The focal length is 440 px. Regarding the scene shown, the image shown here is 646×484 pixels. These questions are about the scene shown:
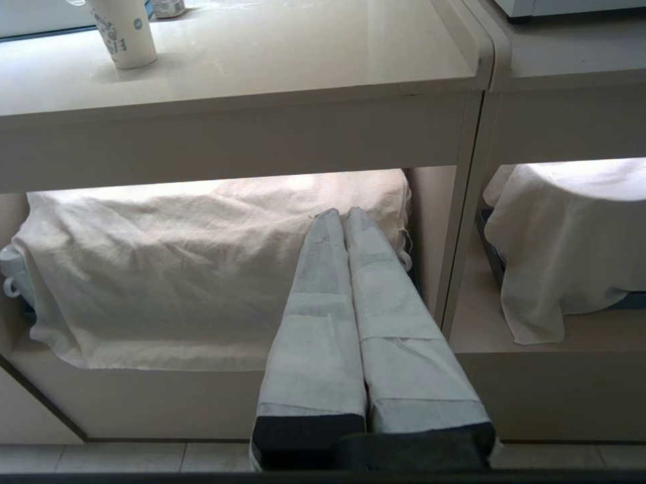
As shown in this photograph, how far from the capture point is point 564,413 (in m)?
0.911

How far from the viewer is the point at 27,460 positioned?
1079 millimetres

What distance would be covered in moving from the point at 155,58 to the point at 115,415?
32.22 inches

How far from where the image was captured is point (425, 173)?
0.675 metres

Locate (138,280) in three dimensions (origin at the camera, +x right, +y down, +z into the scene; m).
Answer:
(-0.340, 0.071, 0.794)

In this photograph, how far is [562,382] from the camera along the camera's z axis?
83.0cm

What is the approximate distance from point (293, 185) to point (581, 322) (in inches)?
22.46

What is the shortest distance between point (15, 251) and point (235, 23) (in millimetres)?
575

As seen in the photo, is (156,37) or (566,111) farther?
(156,37)

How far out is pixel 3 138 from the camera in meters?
0.474

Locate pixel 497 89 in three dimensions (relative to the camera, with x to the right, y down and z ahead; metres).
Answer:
(0.168, -0.147, 0.428)

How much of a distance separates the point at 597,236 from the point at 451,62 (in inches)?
16.83

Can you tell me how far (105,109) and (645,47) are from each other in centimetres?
54.6

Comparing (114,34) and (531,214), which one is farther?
(531,214)

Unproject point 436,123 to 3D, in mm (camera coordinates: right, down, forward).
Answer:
(118, -124, 462)

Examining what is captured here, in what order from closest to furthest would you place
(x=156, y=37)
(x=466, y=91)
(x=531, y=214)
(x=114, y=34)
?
(x=466, y=91) → (x=114, y=34) → (x=156, y=37) → (x=531, y=214)

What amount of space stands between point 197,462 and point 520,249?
0.886 meters

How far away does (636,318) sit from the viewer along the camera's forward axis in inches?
31.32

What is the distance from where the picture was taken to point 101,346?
0.818 meters

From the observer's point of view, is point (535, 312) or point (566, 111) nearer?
point (566, 111)

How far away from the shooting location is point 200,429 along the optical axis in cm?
102.8

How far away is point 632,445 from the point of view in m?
1.008

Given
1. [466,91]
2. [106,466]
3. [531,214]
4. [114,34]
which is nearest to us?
[466,91]
